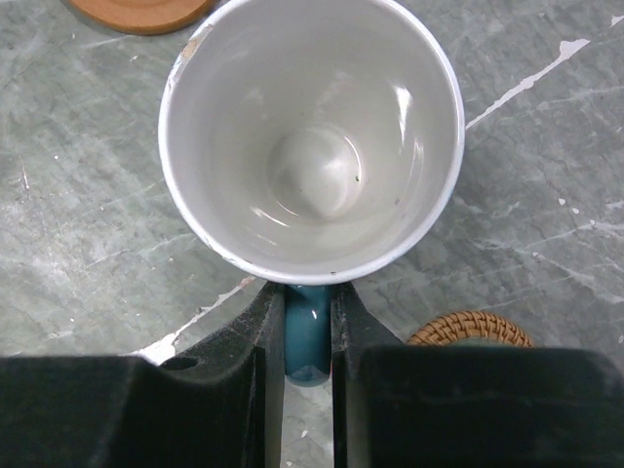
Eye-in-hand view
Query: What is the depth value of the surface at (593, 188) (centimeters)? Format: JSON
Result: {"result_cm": 24.6}
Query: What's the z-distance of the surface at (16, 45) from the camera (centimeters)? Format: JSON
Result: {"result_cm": 20.8}
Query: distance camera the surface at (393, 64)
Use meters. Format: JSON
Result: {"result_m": 0.123}
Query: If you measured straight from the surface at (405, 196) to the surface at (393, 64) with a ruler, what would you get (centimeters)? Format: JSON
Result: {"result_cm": 3.9}
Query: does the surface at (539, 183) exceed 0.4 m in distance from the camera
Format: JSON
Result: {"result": false}
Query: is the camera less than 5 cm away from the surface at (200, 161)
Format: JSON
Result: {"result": false}
